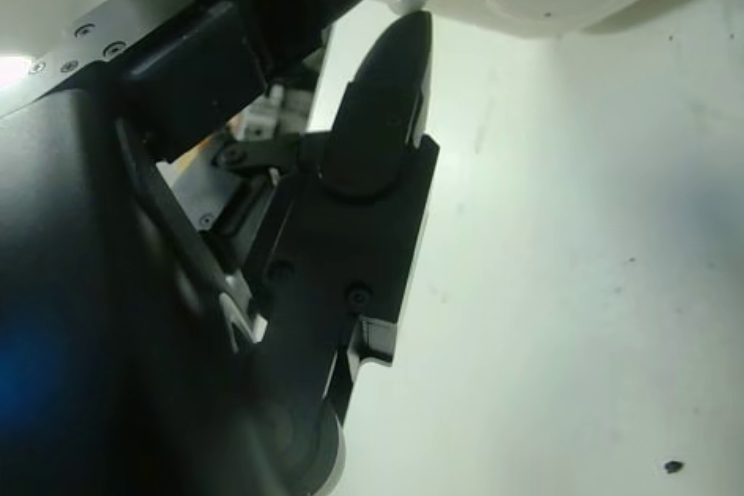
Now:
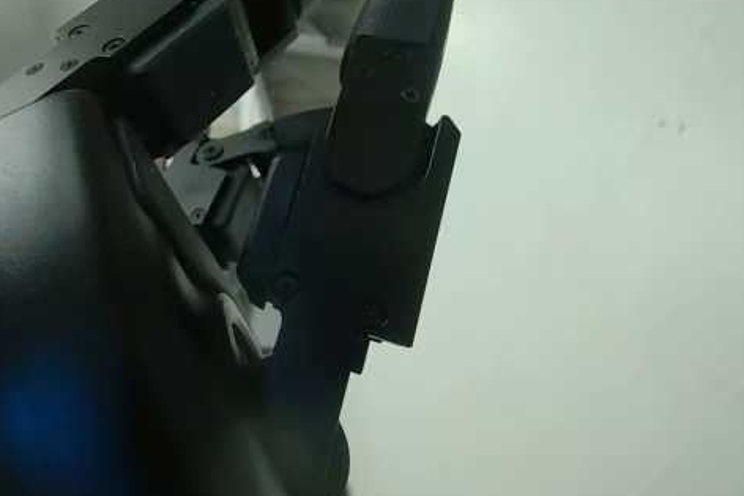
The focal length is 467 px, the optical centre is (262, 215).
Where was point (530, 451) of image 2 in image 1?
out of view
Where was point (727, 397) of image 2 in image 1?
out of view
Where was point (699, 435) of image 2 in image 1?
out of view
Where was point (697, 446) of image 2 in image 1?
out of view
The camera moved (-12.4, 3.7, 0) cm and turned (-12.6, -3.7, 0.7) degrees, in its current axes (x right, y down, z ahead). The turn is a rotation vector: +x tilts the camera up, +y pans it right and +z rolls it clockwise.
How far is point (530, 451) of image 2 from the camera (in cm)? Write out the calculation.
Same point in image 1: out of view, so can't triangulate
Depth by eye: about 29.1 cm
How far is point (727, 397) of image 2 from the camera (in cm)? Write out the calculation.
Same point in image 1: out of view, so can't triangulate
Depth by eye: about 18.8 cm
